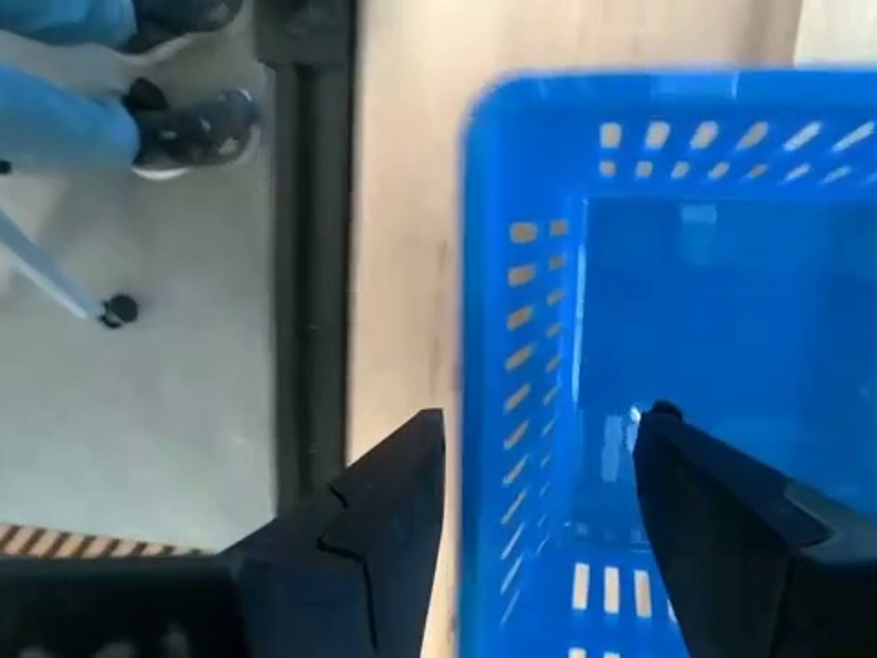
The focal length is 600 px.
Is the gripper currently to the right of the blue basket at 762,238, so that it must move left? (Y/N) N
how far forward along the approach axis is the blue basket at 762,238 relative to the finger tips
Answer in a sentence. The axial distance from the jaws to the blue basket at 762,238 is 3 cm.
